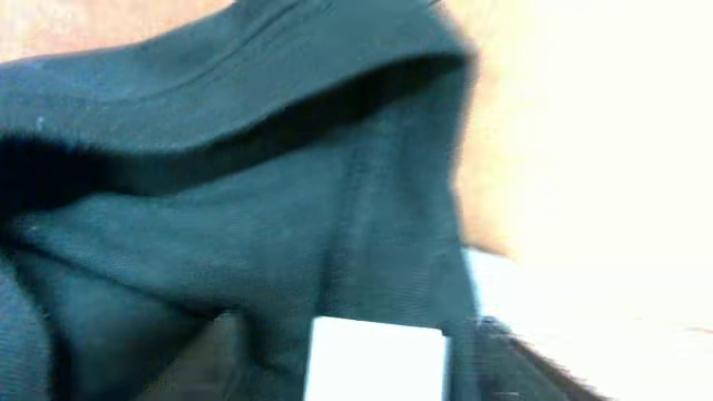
The spot at pixel (217,361): more than 0.035 m from the lens or not? Reply YES or NO.
YES
If you measured straight from the spot at pixel (202,382) to the spot at pixel (695,344) with a ruler, what would you get (m)? A rough figure will do.
0.32
Estimate how far from the lens the spot at pixel (485,370) is. Measure in m. A rough figure will do.
0.09
The spot at pixel (695,344) is how far from the camera (m)? A rough figure will do.
0.25
How far is the spot at pixel (663,339) from where the picture was taken (m)? A rough figure will do.
0.25
how far away is the spot at pixel (663,339) from the spot at pixel (217,361)
Measure in m. A rough figure will do.
0.30
What is the depth value of the spot at pixel (202,382) (m)? A rough figure will do.
0.08
